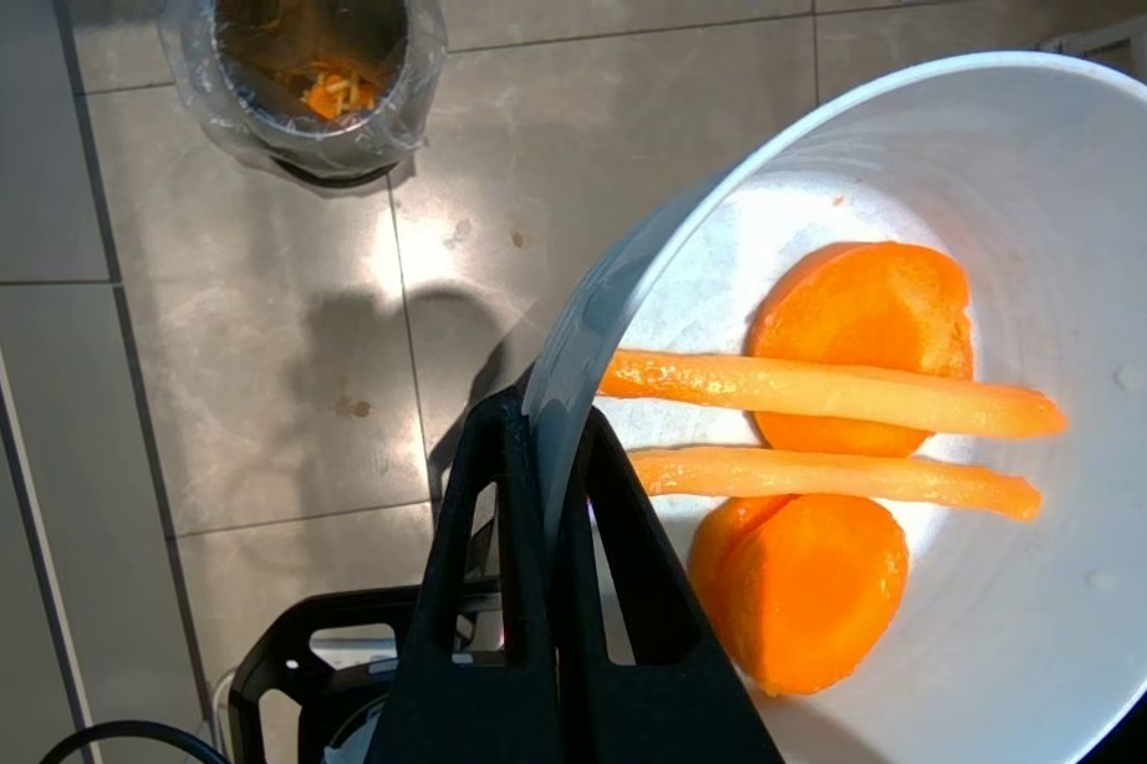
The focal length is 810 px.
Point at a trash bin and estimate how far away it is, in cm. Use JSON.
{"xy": [306, 72], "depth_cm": 95.8}
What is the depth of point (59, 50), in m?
0.910
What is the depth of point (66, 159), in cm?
88.4
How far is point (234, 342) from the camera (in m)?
1.104
